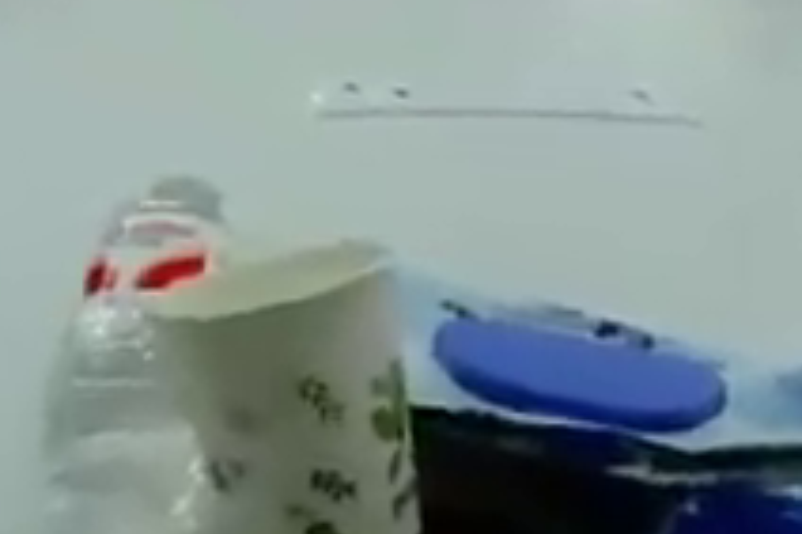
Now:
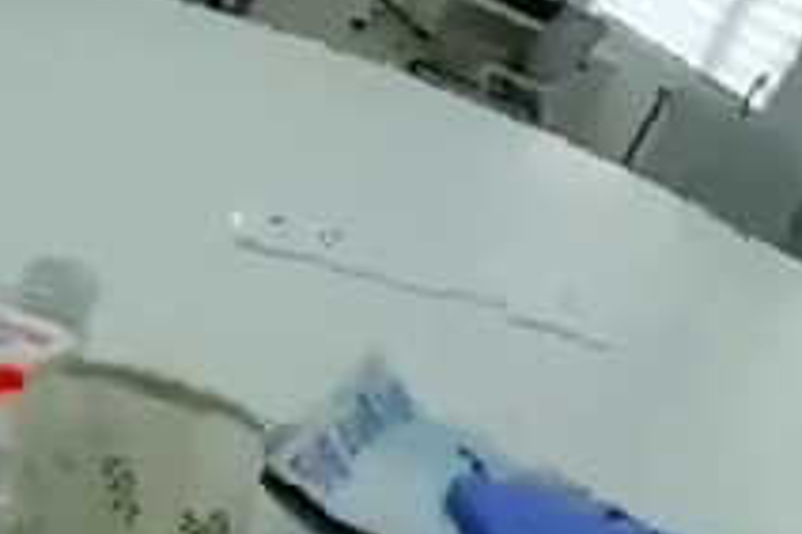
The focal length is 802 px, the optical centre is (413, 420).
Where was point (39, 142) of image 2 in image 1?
[118, 86]
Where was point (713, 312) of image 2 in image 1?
[781, 71]
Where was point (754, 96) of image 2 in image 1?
out of view
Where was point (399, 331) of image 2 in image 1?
[496, 154]
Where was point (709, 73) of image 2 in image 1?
out of view
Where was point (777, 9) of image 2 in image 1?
out of view
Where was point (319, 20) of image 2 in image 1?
out of view
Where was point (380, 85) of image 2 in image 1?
out of view
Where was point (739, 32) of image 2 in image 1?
out of view
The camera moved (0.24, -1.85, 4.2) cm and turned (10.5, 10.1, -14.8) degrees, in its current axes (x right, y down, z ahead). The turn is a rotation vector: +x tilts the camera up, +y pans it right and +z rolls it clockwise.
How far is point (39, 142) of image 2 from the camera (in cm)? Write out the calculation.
Match in image 1: (118, 86)
Lens distortion: too large to triangulate
Estimated depth ≈ 43.2 cm
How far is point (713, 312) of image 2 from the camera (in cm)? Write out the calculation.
Match in image 1: (781, 71)
Lens distortion: too large to triangulate
Estimated depth ≈ 78.0 cm
